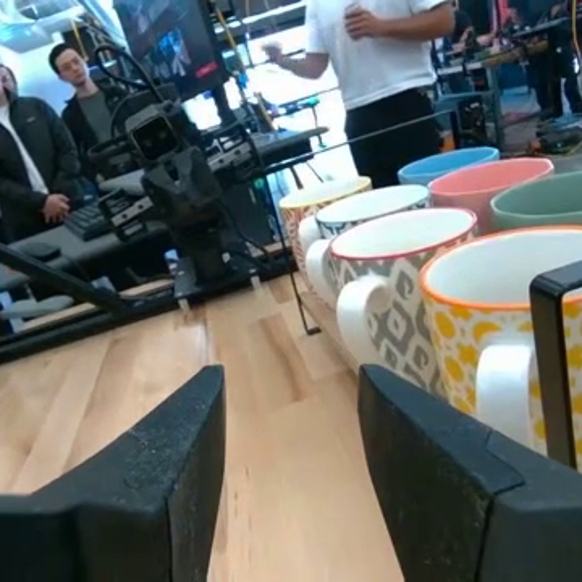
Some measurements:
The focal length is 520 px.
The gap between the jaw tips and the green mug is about 31.0 centimetres.
